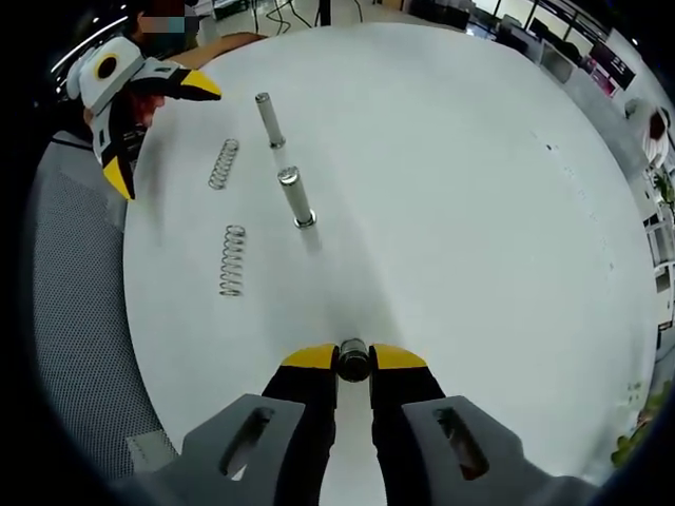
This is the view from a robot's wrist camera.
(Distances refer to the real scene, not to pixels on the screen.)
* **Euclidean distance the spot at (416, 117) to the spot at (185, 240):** 261mm
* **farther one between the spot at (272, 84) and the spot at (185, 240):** the spot at (272, 84)
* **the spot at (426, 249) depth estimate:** 157mm
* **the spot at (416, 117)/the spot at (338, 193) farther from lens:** the spot at (416, 117)
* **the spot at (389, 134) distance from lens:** 194mm
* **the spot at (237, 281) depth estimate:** 149mm
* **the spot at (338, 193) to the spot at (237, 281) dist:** 102mm
